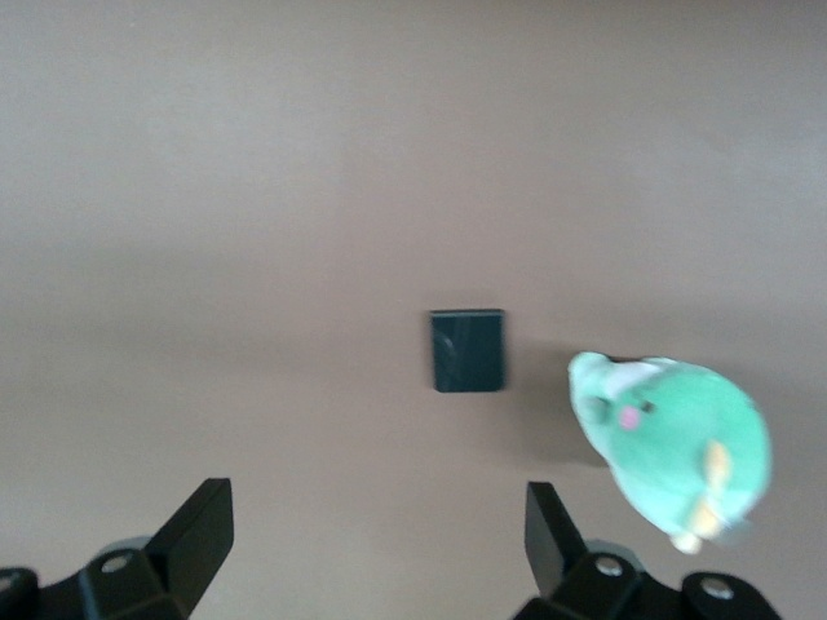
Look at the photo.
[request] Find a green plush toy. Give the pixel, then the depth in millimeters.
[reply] 671,447, 334 millimeters
